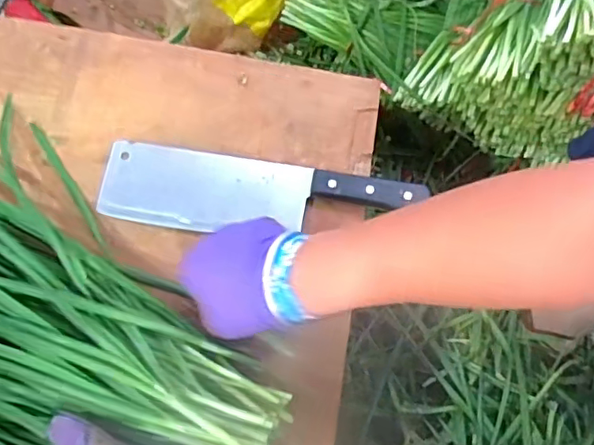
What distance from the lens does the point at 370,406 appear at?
0.596 metres

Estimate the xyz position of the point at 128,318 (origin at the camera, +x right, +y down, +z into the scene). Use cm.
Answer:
(-11.8, 6.7, 40.3)

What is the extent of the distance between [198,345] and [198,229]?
0.345 ft

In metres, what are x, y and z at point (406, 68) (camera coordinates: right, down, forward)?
(0.140, -0.197, 0.735)

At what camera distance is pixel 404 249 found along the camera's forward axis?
13.10 inches

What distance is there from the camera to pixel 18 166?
0.492m

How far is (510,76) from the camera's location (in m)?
0.590

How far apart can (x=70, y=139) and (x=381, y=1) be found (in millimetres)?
435

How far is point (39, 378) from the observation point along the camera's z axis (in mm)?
387

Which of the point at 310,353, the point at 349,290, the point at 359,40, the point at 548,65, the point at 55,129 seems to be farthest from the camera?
the point at 359,40

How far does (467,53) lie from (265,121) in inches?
10.14

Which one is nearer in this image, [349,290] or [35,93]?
[349,290]

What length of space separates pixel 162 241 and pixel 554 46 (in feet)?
1.321

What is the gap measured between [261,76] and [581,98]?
0.323m

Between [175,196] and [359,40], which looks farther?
[359,40]

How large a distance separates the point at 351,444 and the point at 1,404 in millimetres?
328

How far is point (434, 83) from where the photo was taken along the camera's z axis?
2.205ft

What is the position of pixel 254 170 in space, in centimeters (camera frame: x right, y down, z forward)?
(-3.6, -4.5, 49.6)

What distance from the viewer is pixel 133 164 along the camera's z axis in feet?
1.614

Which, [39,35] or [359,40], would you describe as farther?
[359,40]

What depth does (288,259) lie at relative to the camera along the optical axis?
363 millimetres

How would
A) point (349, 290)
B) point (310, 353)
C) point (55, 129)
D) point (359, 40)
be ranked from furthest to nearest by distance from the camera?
1. point (359, 40)
2. point (55, 129)
3. point (310, 353)
4. point (349, 290)

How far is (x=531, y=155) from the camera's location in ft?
2.327
